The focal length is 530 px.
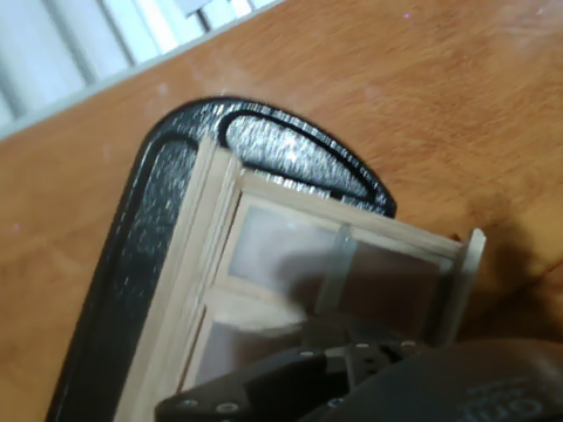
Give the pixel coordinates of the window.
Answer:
(291, 276)

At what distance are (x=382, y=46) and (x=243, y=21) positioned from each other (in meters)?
0.079

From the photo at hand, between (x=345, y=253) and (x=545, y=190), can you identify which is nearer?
(x=345, y=253)

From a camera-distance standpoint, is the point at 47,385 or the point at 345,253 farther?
the point at 47,385

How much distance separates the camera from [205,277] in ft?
0.880

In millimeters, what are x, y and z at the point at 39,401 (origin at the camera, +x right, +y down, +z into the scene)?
(-135, 106, 295)

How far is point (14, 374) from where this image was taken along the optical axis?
0.294 metres

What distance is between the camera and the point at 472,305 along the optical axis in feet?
0.986

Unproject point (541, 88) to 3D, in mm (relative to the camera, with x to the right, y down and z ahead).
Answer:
(145, -68, 300)

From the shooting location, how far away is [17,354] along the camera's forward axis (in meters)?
0.293

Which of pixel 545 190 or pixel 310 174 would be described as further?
pixel 545 190

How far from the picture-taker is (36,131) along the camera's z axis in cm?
29.1

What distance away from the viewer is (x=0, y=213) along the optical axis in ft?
0.954

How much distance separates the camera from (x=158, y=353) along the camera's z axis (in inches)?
10.39

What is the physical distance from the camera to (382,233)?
26.4cm

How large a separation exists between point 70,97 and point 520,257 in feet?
0.871

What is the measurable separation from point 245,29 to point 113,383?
20.5 centimetres

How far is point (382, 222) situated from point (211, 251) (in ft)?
0.286
